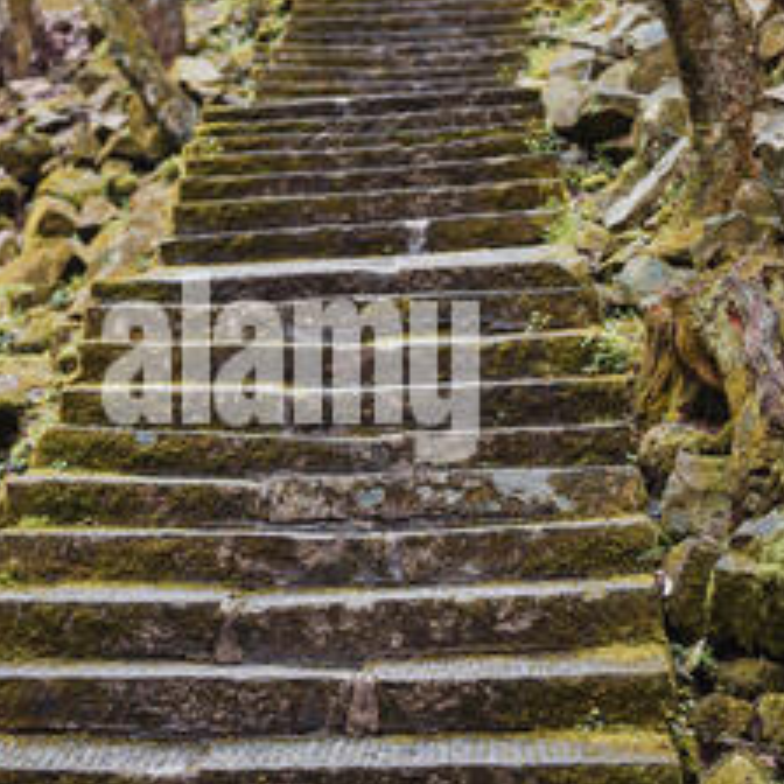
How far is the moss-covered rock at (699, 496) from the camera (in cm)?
396.6
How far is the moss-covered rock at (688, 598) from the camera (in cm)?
372.5
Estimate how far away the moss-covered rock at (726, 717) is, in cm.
342.4
